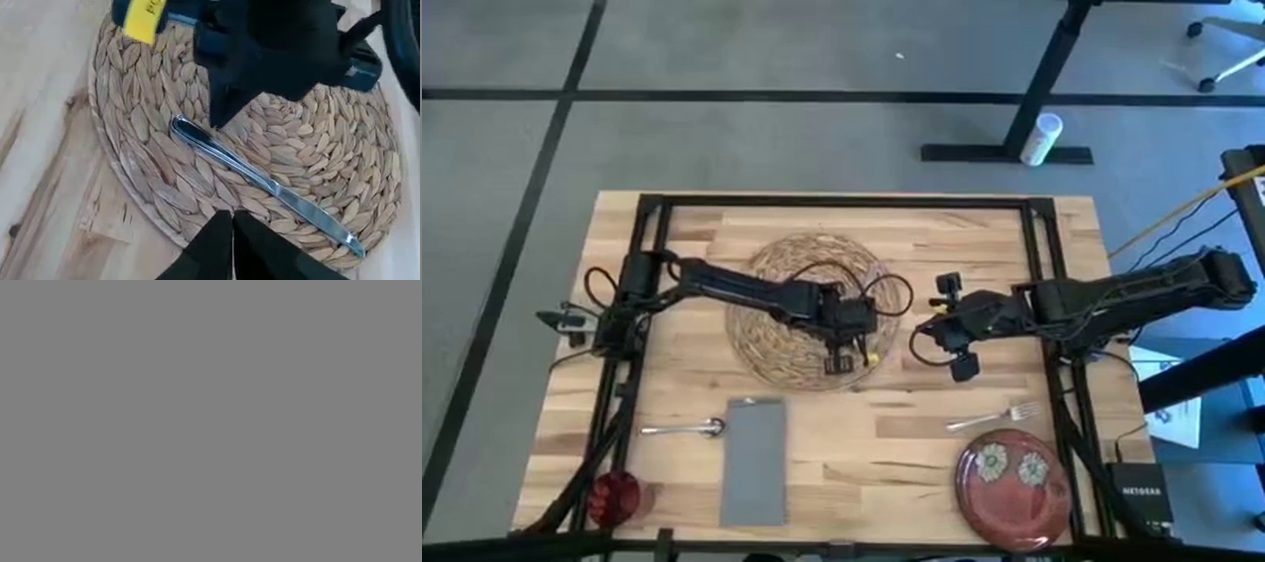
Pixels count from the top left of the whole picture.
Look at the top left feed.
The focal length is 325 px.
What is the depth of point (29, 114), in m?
0.232
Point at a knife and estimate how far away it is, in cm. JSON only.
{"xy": [262, 183], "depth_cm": 28.8}
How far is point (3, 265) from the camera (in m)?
0.195
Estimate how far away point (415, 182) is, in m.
0.378
